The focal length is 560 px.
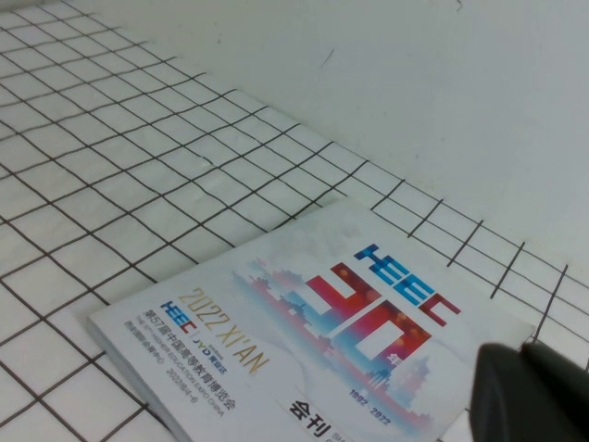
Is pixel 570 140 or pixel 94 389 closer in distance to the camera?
pixel 94 389

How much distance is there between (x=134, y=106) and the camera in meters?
0.63

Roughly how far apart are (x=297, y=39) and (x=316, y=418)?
1.443 feet

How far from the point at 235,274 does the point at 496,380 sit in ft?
1.16

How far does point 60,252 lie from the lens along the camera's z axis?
1.430ft

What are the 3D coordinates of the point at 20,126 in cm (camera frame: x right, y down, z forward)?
(-26.2, -9.1, 54.5)

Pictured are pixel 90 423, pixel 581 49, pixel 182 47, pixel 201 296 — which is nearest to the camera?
pixel 90 423

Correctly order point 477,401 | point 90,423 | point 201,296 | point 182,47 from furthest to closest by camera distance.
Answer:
1. point 182,47
2. point 201,296
3. point 90,423
4. point 477,401

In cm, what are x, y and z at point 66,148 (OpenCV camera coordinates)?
(-21.6, -6.8, 53.6)

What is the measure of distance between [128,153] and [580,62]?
0.43 metres

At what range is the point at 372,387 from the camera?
39.1 centimetres

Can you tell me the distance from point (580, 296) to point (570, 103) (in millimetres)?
189

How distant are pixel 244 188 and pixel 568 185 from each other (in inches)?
12.58

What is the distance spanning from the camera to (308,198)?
0.58 metres

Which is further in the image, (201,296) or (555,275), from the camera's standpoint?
(555,275)

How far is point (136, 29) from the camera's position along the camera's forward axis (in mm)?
761

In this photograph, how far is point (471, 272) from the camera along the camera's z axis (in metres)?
0.55

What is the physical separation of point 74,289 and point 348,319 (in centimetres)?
20.6

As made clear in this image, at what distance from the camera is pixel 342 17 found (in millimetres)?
608

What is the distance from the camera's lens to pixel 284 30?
2.133 feet

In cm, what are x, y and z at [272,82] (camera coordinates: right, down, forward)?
(-2.7, -16.8, 68.9)

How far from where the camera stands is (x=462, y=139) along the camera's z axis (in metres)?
0.60

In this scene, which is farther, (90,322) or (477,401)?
(90,322)
